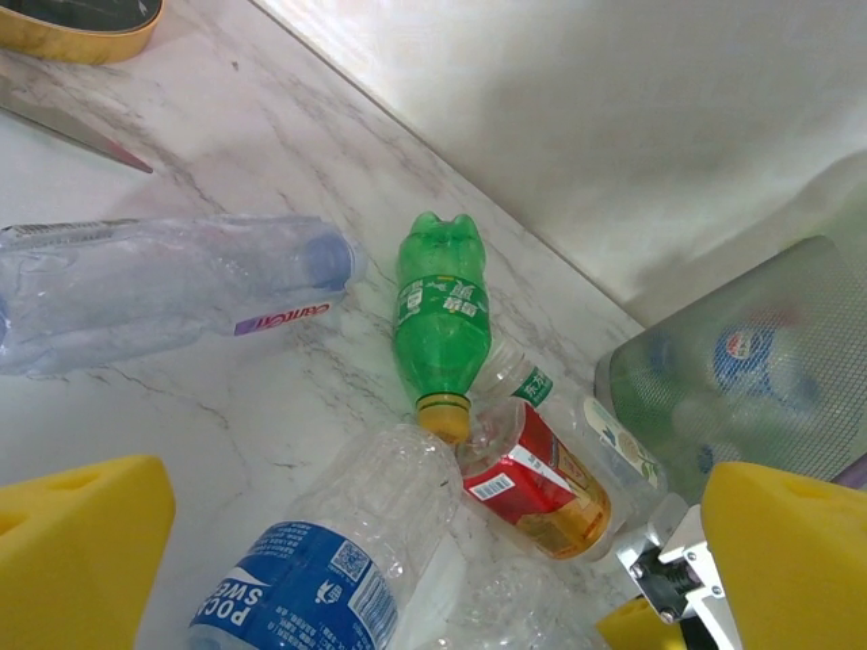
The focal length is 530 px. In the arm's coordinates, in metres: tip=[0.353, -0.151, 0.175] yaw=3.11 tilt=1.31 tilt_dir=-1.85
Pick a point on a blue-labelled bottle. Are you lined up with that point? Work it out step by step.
Blue-labelled bottle: at (319, 576)
Going straight down, the gripper lands at: (128, 618)
Error right in the picture ≈ 0.041 m
Error up in the picture ≈ 0.011 m
Picture right, in the arm's axes = (cos(yaw), sin(yaw)) = (cos(3.11), sin(3.11)) = (-1.000, 0.032)
Picture up, in the arm's axes = (-sin(yaw), cos(yaw)) = (-0.032, -1.000)
Move = error right × picture right + error up × picture up = 0.041 × (-1.000, 0.032) + 0.011 × (-0.032, -1.000) = (-0.041, -0.010) m
Target = tip + move = (0.353, -0.151) + (-0.041, -0.010) = (0.312, -0.161) m
Distance to move = √((-0.041)² + (-0.010)²) = 0.042 m
Lined up (within 0.02 m)? 0.042 ≥ 0.02, so no
